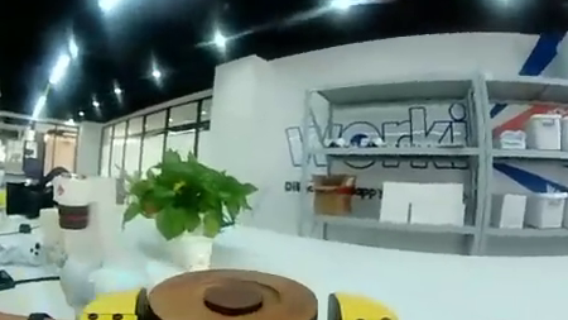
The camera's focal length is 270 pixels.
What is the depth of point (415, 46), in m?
2.11
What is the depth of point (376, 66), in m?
2.40
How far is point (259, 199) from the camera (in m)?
3.24
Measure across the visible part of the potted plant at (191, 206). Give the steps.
True size ≈ 27.1 cm
Edges: (145, 173), (222, 229)
Apparent size = √((222 − 145)² + (229 − 173)²) = 95 px
